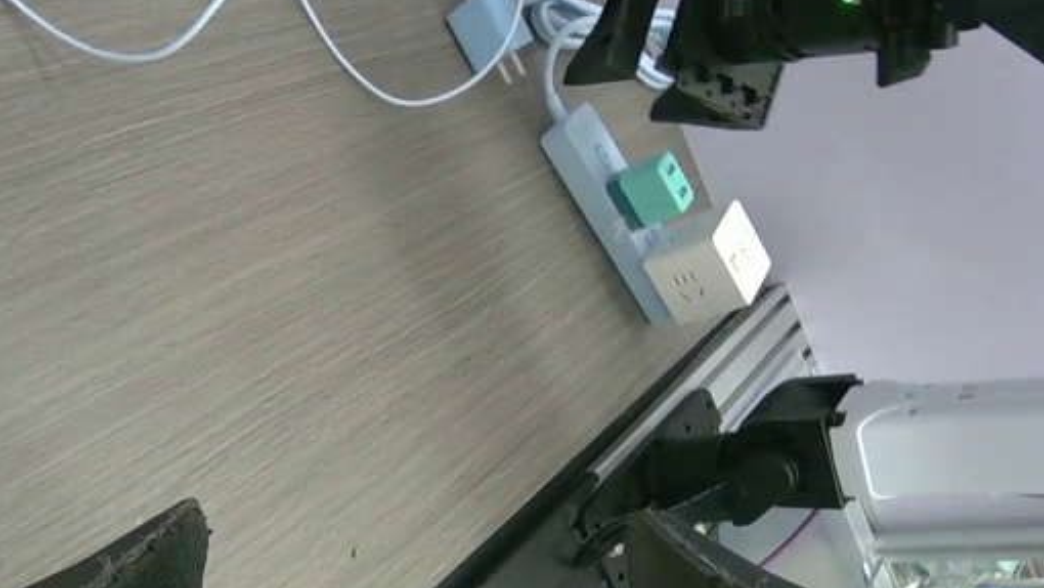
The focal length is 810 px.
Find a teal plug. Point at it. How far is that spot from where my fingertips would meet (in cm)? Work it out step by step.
Where the fingertips would meet: pixel (422, 513), depth ≈ 14.9 cm
Teal plug: pixel (649, 193), depth ≈ 55.5 cm
Ahead = object depth - fingertip depth = 55.5 - 14.9 = 40.6 cm
Right of the fingertips ≈ 14.8 cm
Down from the fingertips ≈ -17.1 cm
Distance = √(ahead² + right² + down²) = √(40.6² + 14.8² + (-17.1)²) = 46.5 cm
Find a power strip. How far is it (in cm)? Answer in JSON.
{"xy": [582, 148], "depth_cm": 56.4}
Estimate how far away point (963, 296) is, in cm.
69.8
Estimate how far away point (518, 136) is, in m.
0.563
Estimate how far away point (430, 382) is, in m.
0.475
